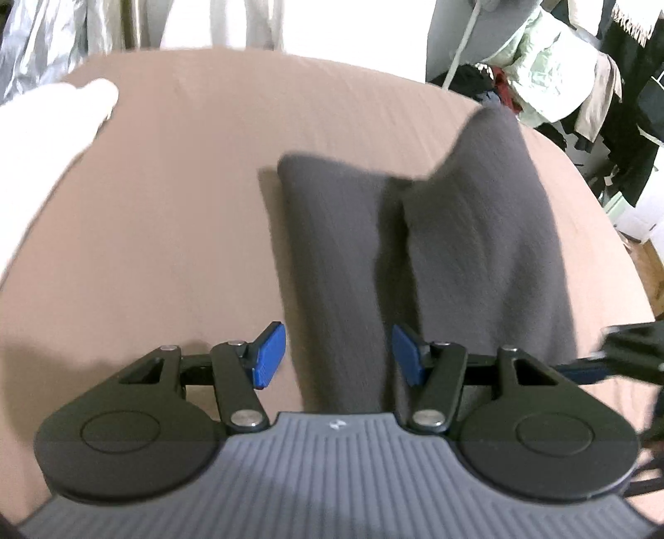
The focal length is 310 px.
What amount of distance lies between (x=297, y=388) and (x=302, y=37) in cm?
84.5

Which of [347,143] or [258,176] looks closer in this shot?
[258,176]

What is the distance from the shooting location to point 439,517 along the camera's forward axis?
3.5 cm

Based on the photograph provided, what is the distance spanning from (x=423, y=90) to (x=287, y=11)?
41.9 cm

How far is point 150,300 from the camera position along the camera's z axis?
0.724ft

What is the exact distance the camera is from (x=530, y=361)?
0.079m

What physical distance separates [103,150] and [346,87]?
0.451 m

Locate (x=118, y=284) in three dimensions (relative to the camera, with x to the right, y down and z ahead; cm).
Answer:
(-18.8, 2.0, 22.0)

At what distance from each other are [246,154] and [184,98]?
20.5 cm

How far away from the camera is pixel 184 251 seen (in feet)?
0.840

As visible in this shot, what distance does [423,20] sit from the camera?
0.700 m

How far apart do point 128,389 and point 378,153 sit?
420 mm

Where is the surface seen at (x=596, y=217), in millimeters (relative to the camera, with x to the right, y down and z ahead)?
(623, -107, 550)

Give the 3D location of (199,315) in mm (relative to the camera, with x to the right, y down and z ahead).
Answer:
(-108, 42, 226)

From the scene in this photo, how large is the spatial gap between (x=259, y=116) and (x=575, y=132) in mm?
1484

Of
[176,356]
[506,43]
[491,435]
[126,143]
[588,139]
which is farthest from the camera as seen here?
[588,139]

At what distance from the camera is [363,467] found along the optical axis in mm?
47

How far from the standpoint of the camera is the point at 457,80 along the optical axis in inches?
38.65

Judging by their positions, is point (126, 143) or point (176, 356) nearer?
point (176, 356)

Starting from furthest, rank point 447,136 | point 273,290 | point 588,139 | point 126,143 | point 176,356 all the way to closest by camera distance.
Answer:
point 588,139
point 447,136
point 126,143
point 273,290
point 176,356

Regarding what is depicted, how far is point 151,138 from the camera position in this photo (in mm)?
343

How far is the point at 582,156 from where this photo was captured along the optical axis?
141.2cm

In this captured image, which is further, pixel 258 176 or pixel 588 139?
pixel 588 139
